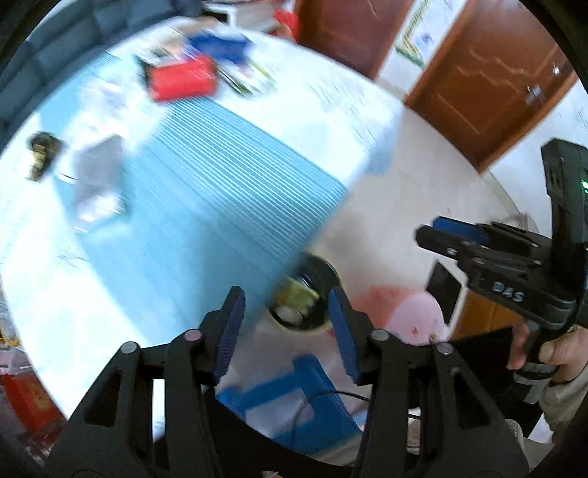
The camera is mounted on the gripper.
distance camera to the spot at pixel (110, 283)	169 mm
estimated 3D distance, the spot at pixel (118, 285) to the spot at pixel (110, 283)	10 mm
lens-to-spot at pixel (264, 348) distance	849 mm
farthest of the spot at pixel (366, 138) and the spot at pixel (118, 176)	the spot at pixel (366, 138)
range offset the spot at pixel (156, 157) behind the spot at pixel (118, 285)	62 mm
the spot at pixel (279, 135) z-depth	268 mm
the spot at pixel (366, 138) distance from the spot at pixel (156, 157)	285 mm
